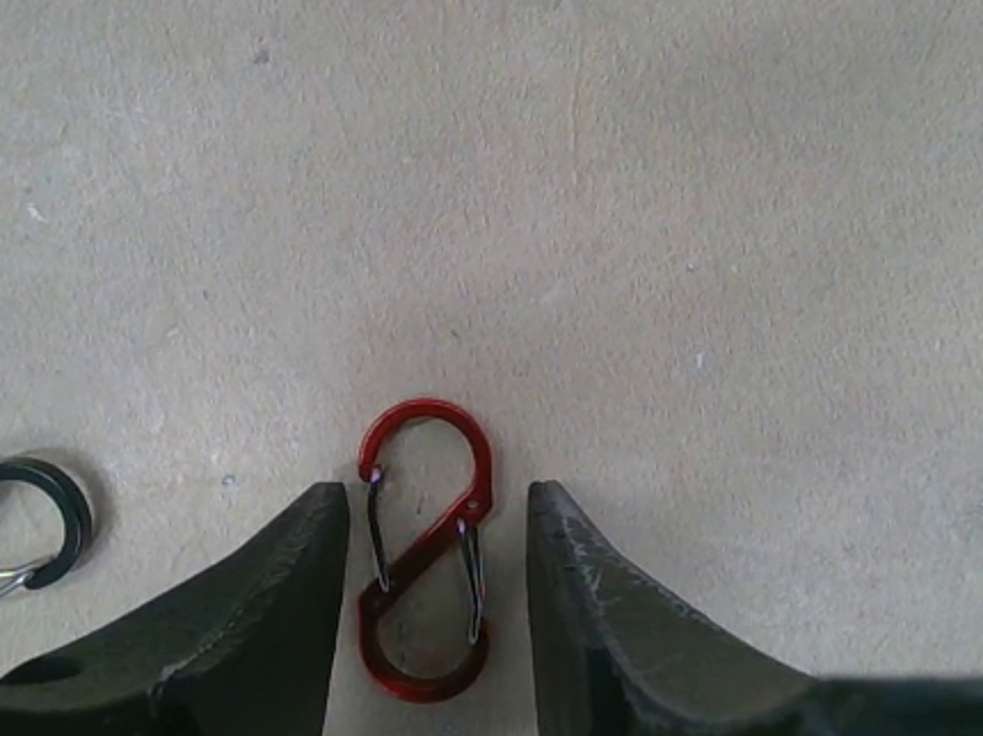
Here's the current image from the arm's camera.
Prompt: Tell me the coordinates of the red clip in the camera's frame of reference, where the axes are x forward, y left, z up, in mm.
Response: (152, 5, -30)

